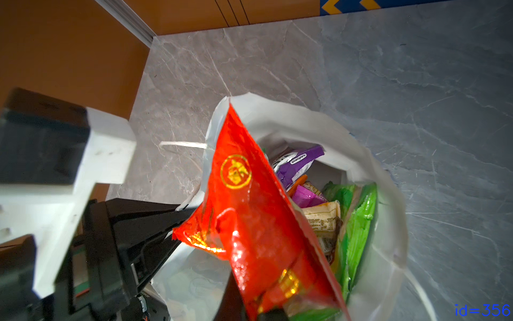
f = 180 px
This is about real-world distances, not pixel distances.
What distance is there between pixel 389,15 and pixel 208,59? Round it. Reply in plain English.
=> About 46 cm.
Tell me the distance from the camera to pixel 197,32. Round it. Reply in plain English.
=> It's roughly 59 cm from the lens.
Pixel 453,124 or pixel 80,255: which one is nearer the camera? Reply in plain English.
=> Going with pixel 80,255.
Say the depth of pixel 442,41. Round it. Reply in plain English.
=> Depth: 35 cm.
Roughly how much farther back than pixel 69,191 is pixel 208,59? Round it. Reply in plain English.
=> Something like 47 cm.
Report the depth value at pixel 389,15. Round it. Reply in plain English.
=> The camera is 39 cm from pixel 389,15.
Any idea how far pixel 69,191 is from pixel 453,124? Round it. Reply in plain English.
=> Best guess: 51 cm.
